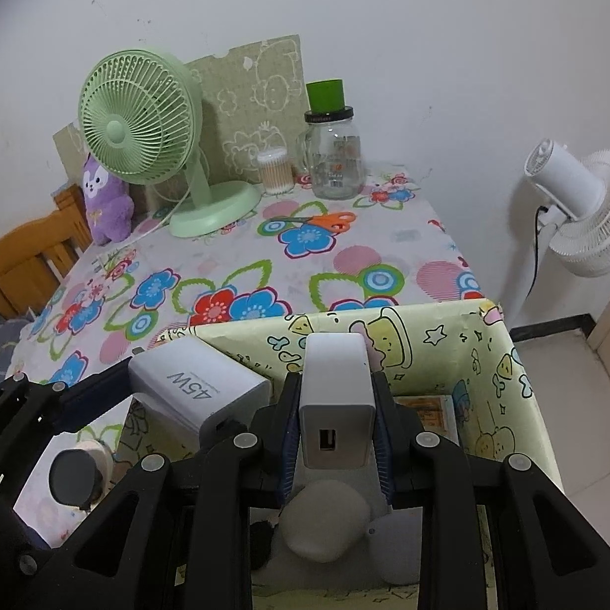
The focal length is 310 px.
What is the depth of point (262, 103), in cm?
45.7
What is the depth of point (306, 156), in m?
0.429
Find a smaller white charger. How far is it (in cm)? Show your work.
Position in the image: (336, 400)
Edges: (300, 401), (374, 401)
Span in pixels = 374 − 300 = 74 px
Physical span ≈ 2.4 cm
Depth = focal length × physical span ÷ span in pixels = 310 × 2.4 ÷ 74 = 10.1 cm
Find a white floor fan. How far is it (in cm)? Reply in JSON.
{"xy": [591, 230], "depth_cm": 39.9}
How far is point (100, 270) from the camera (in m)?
0.434
